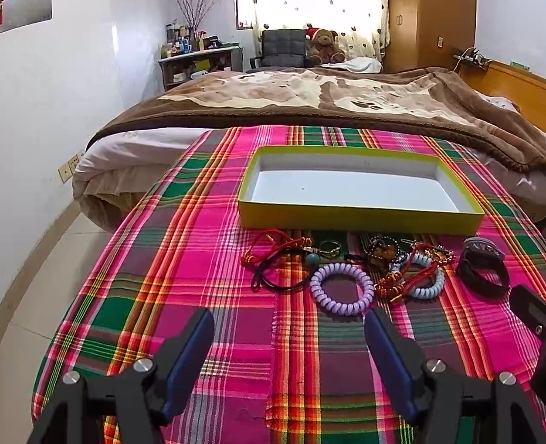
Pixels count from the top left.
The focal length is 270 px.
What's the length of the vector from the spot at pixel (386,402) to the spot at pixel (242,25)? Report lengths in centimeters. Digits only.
298.4
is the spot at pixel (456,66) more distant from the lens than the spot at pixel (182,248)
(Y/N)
Y
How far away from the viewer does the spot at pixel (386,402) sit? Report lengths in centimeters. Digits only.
13.3
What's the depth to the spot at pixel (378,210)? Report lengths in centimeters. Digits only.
24.7
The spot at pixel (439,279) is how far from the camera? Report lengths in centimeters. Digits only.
20.4
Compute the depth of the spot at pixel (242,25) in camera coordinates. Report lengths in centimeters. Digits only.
218.7
